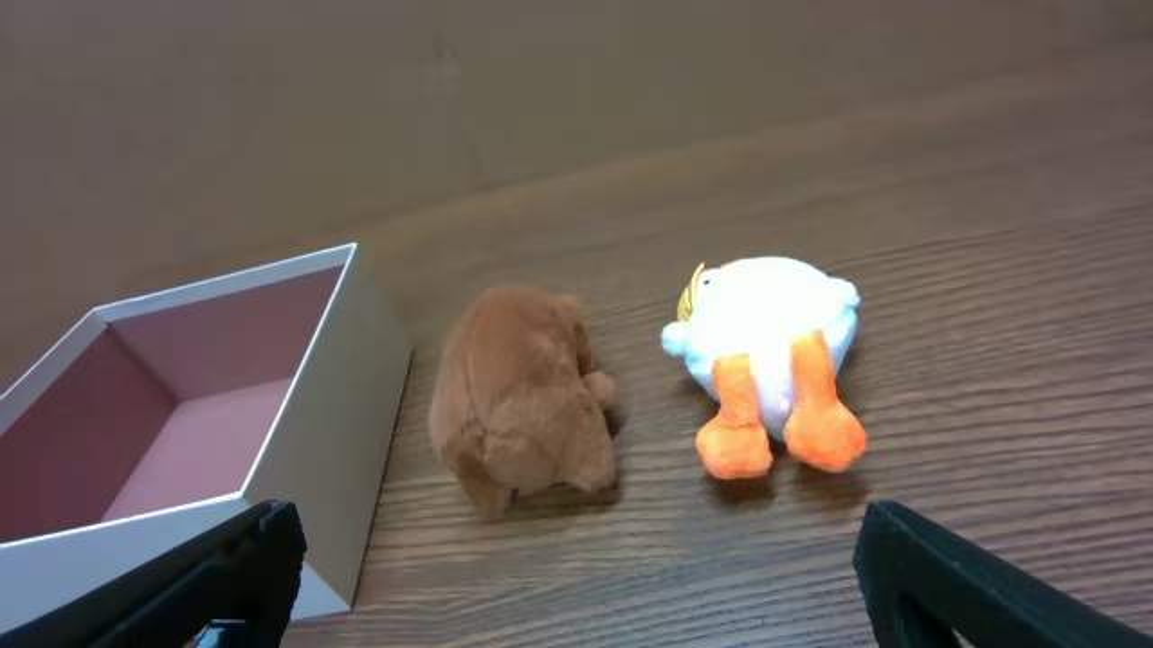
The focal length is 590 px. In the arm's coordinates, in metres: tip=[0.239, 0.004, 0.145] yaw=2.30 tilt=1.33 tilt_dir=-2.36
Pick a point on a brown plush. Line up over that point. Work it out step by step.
Brown plush: at (517, 429)
Spot straight below the gripper: below the image
Error right in the image ~ -0.047 m
Error up in the image ~ 0.117 m
Image right, in the arm's axes = (cos(yaw), sin(yaw)) = (cos(2.30), sin(2.30)) = (-0.666, 0.746)
Image up, in the arm's axes = (-sin(yaw), cos(yaw)) = (-0.746, -0.666)
Move = error right * image right + error up * image up = -0.047 * (-0.666, 0.746) + 0.117 * (-0.746, -0.666) = (-0.056, -0.113) m
Target = tip + move = (0.239, 0.004) + (-0.056, -0.113) = (0.183, -0.109) m
Distance to move = sqrt((-0.056)**2 + (-0.113)**2) = 0.126 m
Lined up before moving (within 0.02 m)? 0.126 >= 0.02, so no
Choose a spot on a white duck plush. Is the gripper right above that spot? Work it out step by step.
White duck plush: at (762, 332)
Spot straight below the gripper: below the image
Error right in the image ~ 0.066 m
Error up in the image ~ 0.150 m
Image right, in the arm's axes = (cos(yaw), sin(yaw)) = (cos(2.30), sin(2.30)) = (-0.666, 0.746)
Image up, in the arm's axes = (-sin(yaw), cos(yaw)) = (-0.746, -0.666)
Move = error right * image right + error up * image up = 0.066 * (-0.666, 0.746) + 0.150 * (-0.746, -0.666) = (-0.156, -0.051) m
Target = tip + move = (0.239, 0.004) + (-0.156, -0.051) = (0.083, -0.047) m
Distance to move = sqrt((-0.156)**2 + (-0.051)**2) = 0.164 m
Lined up (within 0.02 m)? 0.164 >= 0.02, so no
